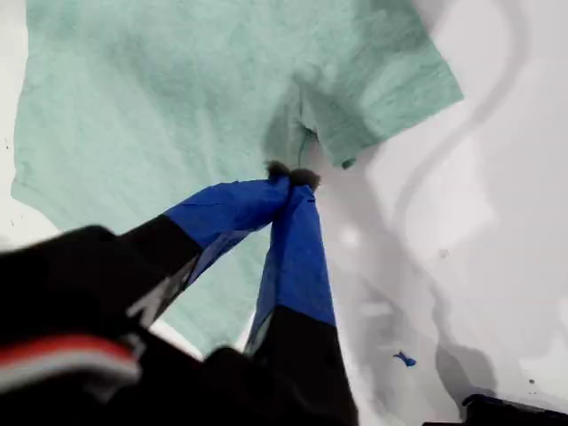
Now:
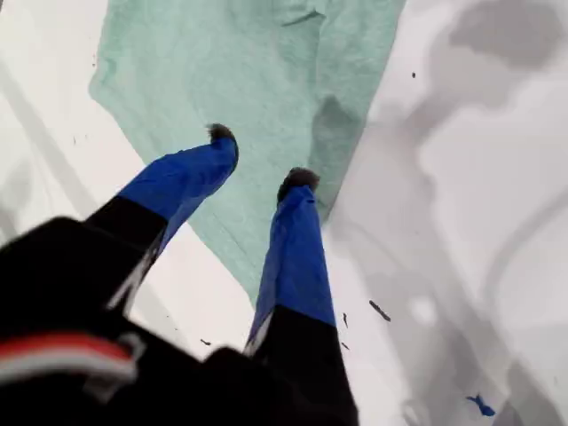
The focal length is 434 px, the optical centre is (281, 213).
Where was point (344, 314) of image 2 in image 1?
hidden
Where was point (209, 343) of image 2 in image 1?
hidden
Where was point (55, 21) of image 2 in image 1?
out of view
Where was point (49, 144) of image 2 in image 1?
out of view
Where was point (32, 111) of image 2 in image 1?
out of view
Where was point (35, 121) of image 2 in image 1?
out of view
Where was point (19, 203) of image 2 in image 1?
out of view
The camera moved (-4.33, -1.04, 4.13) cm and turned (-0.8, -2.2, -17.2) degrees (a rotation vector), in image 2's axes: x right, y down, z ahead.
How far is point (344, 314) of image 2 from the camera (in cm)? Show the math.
In image 1: hidden, so can't triangulate
Depth by eye: about 28.1 cm
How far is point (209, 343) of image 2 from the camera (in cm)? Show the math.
In image 1: hidden, so can't triangulate
Depth by eye: about 36.3 cm
